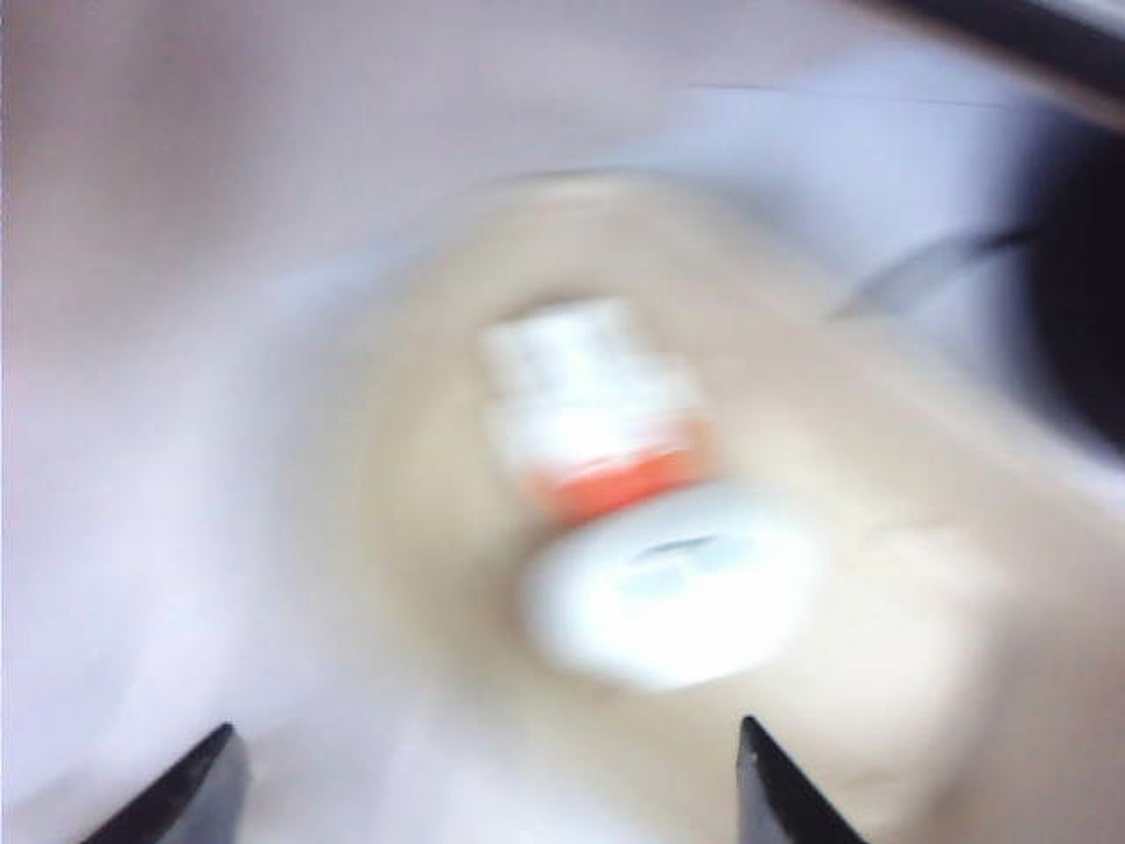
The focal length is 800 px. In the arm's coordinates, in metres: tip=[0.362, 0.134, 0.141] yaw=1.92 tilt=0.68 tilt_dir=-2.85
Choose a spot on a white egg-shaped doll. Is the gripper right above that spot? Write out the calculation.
White egg-shaped doll: pixel (668, 600)
Going straight down, the gripper lands at: (523, 619)
Gap right in the image ≈ 0.033 m
Gap up in the image ≈ 0.008 m
Image right, in the arm's axes = (cos(yaw), sin(yaw)) = (cos(1.92), sin(1.92)) = (-0.342, 0.940)
Image up, in the arm's axes = (-sin(yaw), cos(yaw)) = (-0.940, -0.342)
Move = gap right · image right + gap up · image up = 0.033 · (-0.342, 0.940) + 0.008 · (-0.940, -0.342) = (-0.019, 0.028) m
New position = tip + move = (0.362, 0.134) + (-0.019, 0.028) = (0.343, 0.162) m
Distance to move = √((-0.019)² + 0.028²) = 0.034 m
Lined up (within 0.02 m)? 0.034 ≥ 0.02, so no
